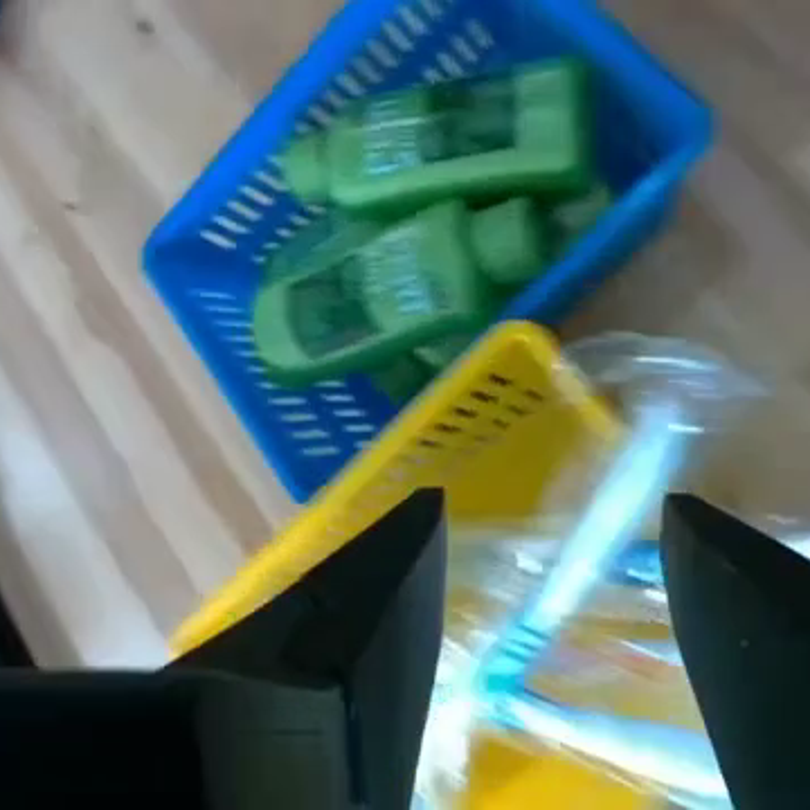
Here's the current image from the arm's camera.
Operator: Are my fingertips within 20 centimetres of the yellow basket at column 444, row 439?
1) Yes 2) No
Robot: 1) Yes
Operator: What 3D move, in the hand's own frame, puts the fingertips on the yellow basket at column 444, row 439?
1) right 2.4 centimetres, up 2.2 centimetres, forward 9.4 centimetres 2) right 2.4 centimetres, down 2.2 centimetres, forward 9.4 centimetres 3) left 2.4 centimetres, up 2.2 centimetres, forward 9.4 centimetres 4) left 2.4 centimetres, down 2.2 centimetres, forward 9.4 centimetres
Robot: 4) left 2.4 centimetres, down 2.2 centimetres, forward 9.4 centimetres
